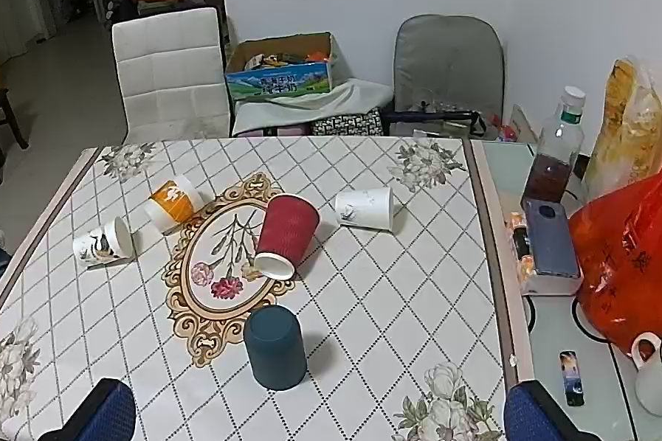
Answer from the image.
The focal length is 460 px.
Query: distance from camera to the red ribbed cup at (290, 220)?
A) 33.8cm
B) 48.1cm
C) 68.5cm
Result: C
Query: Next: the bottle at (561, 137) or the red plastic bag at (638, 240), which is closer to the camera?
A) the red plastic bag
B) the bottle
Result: A
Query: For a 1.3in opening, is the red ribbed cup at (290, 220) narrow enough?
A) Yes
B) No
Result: B
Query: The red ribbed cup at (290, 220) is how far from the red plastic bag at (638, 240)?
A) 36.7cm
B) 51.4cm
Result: B
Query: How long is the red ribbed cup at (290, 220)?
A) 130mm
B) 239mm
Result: A
